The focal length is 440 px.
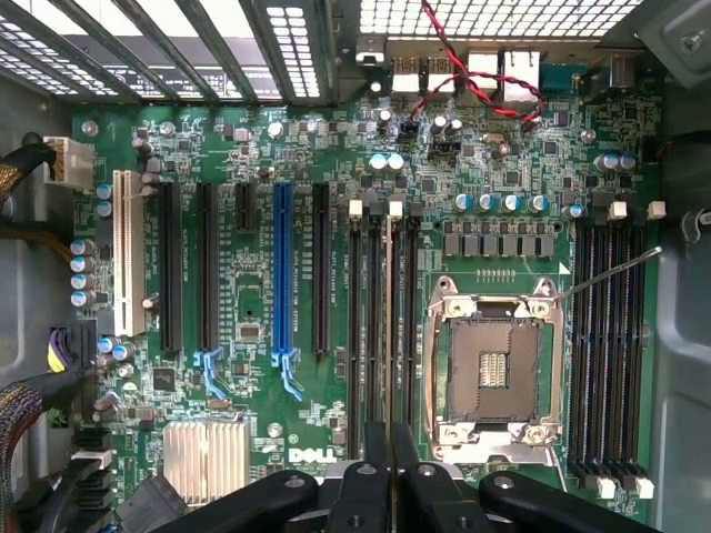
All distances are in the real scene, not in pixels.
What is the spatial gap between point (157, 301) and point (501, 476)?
0.645 feet

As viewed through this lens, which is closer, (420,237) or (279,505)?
(279,505)

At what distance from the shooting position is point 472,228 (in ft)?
0.79

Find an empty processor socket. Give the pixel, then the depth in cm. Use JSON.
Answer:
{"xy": [494, 372], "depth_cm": 24.4}

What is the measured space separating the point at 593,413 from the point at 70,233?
0.30m

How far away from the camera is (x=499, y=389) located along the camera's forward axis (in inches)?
9.59

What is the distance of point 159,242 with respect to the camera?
23.7 centimetres

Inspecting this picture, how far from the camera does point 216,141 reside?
23.8 centimetres

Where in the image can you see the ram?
[387, 333]

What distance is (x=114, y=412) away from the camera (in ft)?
0.79

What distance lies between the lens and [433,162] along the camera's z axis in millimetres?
240

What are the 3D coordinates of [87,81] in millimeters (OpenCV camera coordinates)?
(-128, -91, 207)

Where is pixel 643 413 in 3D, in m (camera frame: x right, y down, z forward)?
(0.165, 0.081, 0.246)

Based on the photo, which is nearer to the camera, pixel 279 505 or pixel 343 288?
pixel 279 505

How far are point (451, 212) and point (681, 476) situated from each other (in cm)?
18.5

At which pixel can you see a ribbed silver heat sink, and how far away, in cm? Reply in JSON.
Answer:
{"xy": [206, 455], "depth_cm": 23.9}

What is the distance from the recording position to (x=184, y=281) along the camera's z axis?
0.788 ft

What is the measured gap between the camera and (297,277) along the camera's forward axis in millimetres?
241

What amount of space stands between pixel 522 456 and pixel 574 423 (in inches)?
1.38

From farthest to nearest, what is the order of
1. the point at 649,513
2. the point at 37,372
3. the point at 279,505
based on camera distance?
the point at 649,513 > the point at 37,372 > the point at 279,505
